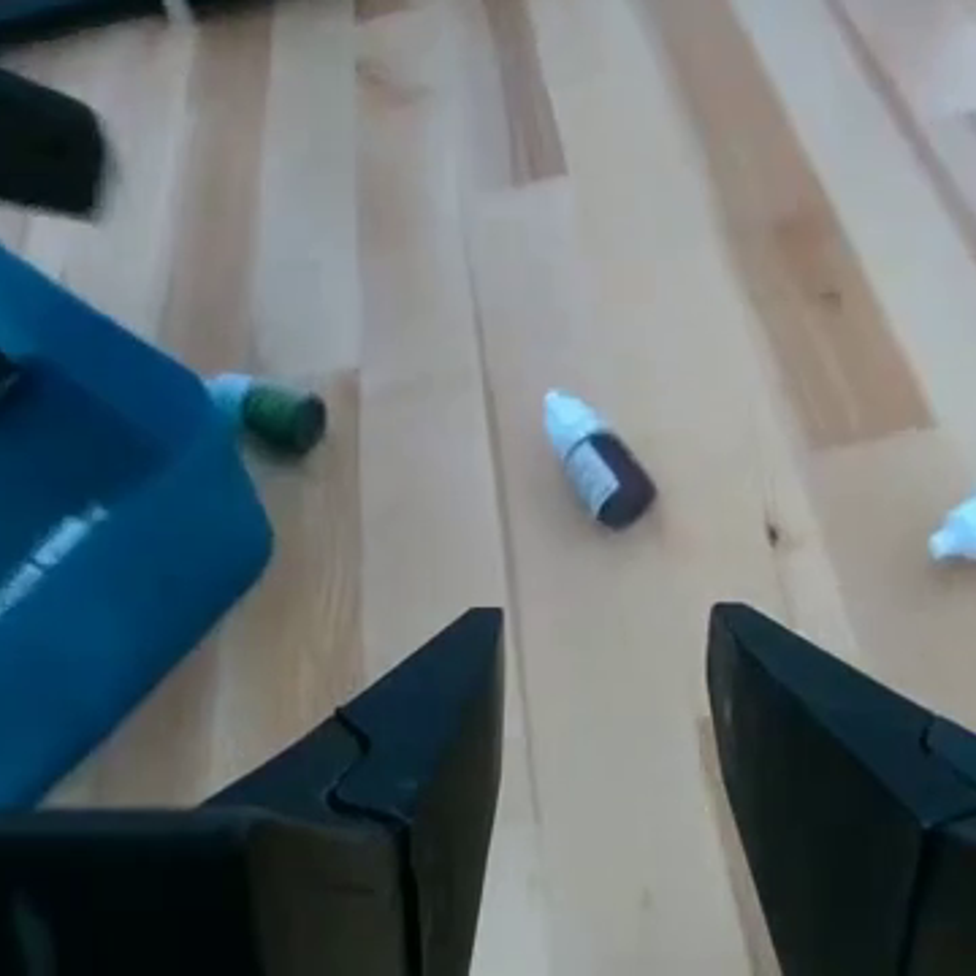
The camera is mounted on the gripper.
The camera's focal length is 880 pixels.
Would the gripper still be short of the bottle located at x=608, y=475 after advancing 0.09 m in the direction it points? yes
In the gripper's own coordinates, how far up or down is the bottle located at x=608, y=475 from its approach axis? 0.024 m down
